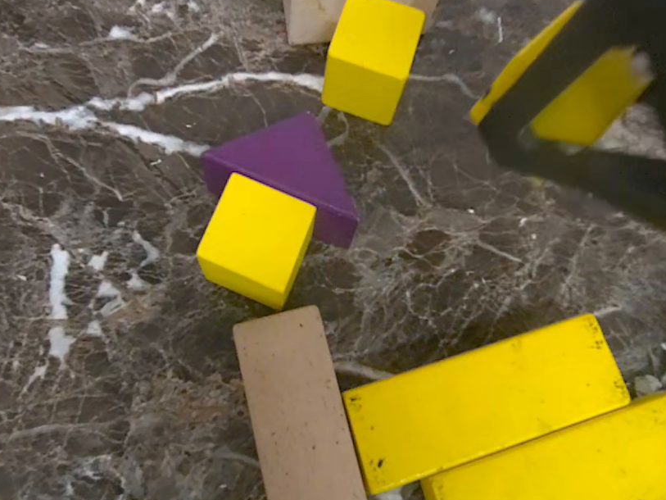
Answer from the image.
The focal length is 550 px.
Operator: need distance the spot at <272, 147> to the plain wooden bar near <310, 476>
Measure in cm. A rough figure will do. Just the number.
Robot: 10
Operator: Which one's nearer, the plain wooden bar near <310, 476> or the spot at <651, 296>?
Robot: plain wooden bar near <310, 476>
Operator: Find the distance between the spot at <147, 481> and the camera. Measure in cm. A rough figure will do. Just the number.
Robot: 18
Operator: Distance, the spot at <216, 291> to the spot at <651, 296>? Measure in cm. A rough figure will do. Just the number.
Robot: 16
Operator: what is distance of the spot at <272, 147> to the camera
Measure in cm. A rough figure will do. Just the number.
Robot: 18
Operator: What's the depth to the spot at <254, 437>? Measure in cm. A rough figure will do. Just the number.
Robot: 18
Operator: From the spot at <147, 481>, how far is the spot at <254, 437>? Measure in cm. A rough figure will do. Just the number.
Robot: 4
Operator: Quick check: how far is the spot at <551, 452> from the spot at <34, 382>? Measure in cm. A rough figure will do. Just the number.
Robot: 17
